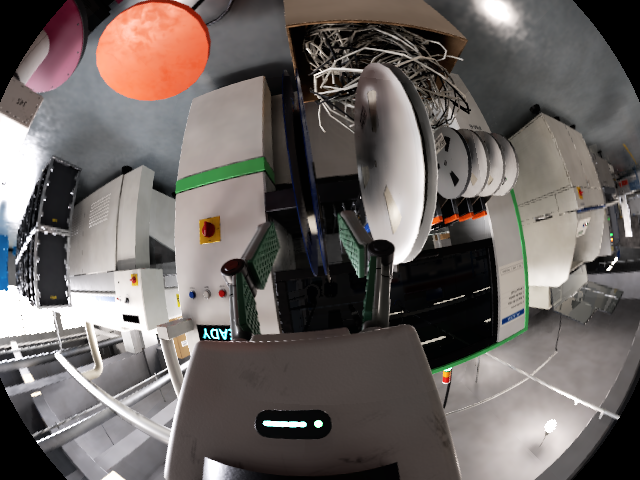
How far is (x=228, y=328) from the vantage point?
1.842 feet

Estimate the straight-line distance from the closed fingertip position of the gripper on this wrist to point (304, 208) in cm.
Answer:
10.0

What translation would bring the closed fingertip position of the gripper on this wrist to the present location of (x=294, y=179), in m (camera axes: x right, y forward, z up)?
(-0.014, 0.025, 0.052)

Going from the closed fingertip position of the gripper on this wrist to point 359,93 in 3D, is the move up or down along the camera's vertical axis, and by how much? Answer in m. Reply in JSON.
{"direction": "up", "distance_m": 0.265}

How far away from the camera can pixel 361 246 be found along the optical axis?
0.388 ft

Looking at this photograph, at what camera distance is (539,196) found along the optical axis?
1.026 m

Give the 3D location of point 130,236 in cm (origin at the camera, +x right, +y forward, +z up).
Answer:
(-126.6, 100.0, 2.3)

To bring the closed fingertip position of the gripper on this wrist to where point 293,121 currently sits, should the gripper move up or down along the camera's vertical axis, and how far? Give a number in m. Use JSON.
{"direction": "up", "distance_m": 0.145}

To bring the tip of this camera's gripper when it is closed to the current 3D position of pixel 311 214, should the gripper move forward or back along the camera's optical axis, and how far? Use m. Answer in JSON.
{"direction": "forward", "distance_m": 0.103}

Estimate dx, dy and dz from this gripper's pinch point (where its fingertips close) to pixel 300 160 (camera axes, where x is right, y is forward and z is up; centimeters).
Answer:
(-1.3, 6.8, 8.7)

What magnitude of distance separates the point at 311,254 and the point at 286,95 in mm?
193

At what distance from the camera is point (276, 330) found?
1.831 ft

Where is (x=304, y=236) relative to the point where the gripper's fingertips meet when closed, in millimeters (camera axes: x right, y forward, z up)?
(-6, 49, 1)

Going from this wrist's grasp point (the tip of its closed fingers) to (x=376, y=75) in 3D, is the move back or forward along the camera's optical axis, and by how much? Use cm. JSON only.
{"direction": "forward", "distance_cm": 5.5}

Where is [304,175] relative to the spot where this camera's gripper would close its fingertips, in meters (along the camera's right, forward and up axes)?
(-0.008, 0.073, 0.071)

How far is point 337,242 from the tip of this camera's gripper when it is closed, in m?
0.864

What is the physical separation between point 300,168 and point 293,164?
40 millimetres

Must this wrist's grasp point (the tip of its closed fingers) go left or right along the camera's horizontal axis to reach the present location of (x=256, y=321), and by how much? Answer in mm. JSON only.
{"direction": "left", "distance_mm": 25}

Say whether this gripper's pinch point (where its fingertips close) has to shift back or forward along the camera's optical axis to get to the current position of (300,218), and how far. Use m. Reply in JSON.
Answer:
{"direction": "forward", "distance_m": 0.035}

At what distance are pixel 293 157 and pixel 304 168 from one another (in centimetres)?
3.3
